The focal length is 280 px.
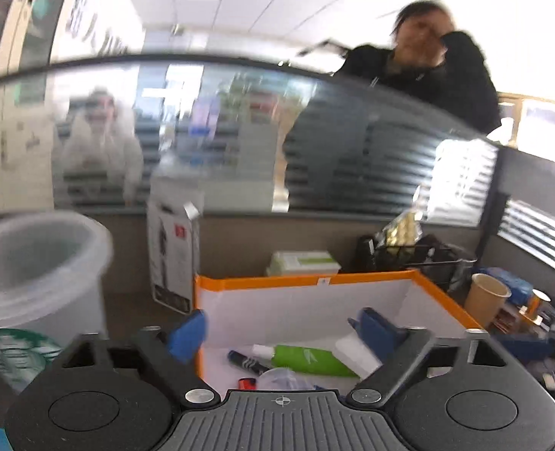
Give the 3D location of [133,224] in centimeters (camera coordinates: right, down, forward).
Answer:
(-20.0, -0.4, 35.9)

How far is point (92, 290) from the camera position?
0.576 ft

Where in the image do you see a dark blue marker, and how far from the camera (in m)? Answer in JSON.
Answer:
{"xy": [247, 363], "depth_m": 0.287}

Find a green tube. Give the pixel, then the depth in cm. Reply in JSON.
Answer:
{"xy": [306, 358], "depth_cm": 30.0}

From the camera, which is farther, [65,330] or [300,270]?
[300,270]

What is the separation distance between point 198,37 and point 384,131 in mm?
4625

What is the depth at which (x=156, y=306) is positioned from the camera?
375mm

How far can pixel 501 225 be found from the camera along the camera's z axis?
21.46 inches

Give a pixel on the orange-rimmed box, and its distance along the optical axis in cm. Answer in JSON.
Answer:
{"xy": [306, 280], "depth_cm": 31.2}

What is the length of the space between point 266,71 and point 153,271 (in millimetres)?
312

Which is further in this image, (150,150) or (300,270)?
(300,270)

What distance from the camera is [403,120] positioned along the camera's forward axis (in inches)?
16.60

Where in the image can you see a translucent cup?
[36, 271]

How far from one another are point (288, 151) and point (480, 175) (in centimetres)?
46.7

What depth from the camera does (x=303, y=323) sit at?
335mm

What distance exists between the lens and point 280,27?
11.778ft

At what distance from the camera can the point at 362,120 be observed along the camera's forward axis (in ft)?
1.33

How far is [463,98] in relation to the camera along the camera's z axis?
1.471 ft

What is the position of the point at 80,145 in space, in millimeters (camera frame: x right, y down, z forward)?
(-267, -113, 307)

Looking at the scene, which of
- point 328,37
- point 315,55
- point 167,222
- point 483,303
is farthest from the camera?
point 315,55

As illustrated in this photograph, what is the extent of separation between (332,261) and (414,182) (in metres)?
0.21
